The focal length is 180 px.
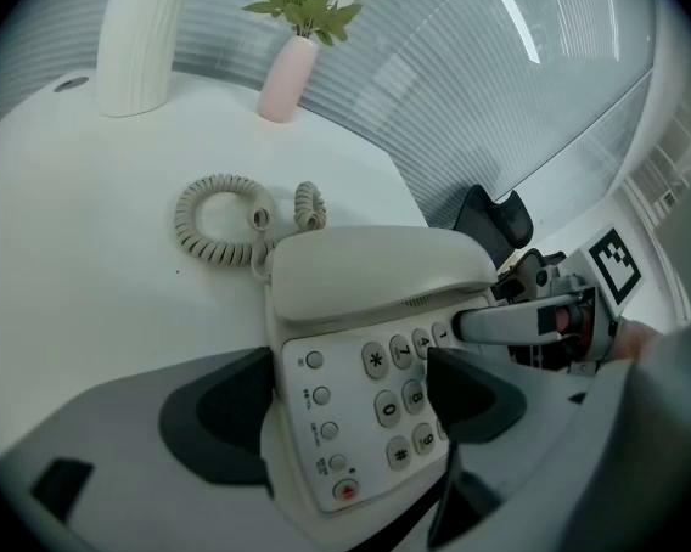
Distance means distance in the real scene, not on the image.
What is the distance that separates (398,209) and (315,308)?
0.279 m

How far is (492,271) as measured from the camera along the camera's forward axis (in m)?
0.111

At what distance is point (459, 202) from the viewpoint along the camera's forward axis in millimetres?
766

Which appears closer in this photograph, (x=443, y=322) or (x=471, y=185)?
(x=443, y=322)

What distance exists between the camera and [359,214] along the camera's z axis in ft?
0.746

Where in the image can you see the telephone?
(370, 274)

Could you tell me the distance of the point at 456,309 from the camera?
12.7 cm

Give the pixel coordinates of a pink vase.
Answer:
[285, 82]

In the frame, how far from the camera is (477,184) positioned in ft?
2.169

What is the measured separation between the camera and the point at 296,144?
0.223 m

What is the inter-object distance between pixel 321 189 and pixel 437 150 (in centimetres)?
54.8

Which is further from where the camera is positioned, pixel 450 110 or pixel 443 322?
pixel 450 110

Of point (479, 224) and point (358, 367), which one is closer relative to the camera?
point (358, 367)

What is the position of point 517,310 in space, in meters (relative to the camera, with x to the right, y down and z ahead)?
(0.113, 0.024, 0.093)

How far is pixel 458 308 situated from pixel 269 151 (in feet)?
0.844

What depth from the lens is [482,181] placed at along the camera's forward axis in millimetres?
651

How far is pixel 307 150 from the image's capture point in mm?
230

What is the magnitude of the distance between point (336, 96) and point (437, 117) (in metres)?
0.299

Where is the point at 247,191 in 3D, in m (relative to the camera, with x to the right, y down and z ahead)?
(-0.084, -0.071, 0.138)
